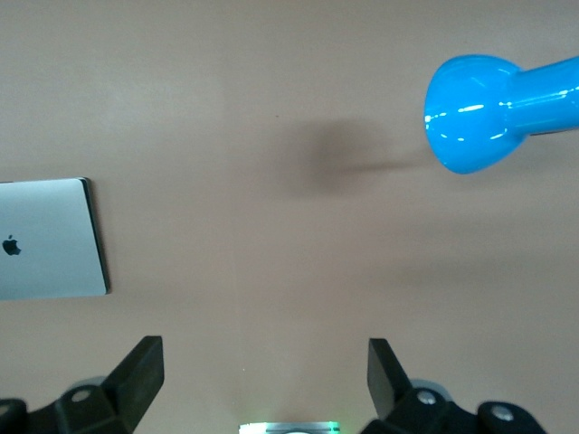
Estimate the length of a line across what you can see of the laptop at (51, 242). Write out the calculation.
Actual span: about 21.2 cm
Edges: (49, 180), (54, 296)
Span in pixels = sqrt((54 - 49)^2 + (296 - 180)^2) = 116 px
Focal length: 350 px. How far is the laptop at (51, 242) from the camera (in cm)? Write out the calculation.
Distance from the camera = focal length * actual span / span in pixels = 350 * 21.2 / 116 = 64.0 cm
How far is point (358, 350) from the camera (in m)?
0.649
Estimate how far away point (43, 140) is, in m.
0.579
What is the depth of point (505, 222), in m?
0.593
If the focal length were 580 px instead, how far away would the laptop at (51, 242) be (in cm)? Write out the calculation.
Distance from the camera = focal length * actual span / span in pixels = 580 * 21.2 / 116 = 106.0 cm
